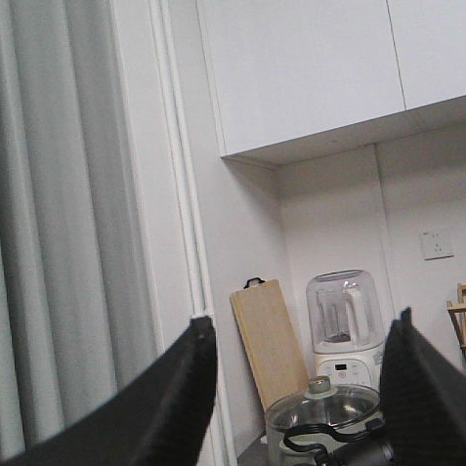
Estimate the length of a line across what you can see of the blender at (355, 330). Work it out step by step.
Actual size ~ 19.6 cm
Edge pixels: (311, 337), (382, 326)
Size in the image = sqrt((382 - 311)**2 + (337 - 326)**2) = 72 px
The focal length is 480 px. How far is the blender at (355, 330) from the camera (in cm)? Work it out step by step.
Distance from the camera = focal length * actual size / size in the image = 480 * 19.6 / 72 = 130.7 cm
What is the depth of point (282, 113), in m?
1.21
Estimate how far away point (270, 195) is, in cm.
148.0
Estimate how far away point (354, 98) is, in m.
1.15
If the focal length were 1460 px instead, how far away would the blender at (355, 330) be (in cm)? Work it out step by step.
Distance from the camera = focal length * actual size / size in the image = 1460 * 19.6 / 72 = 397.4 cm
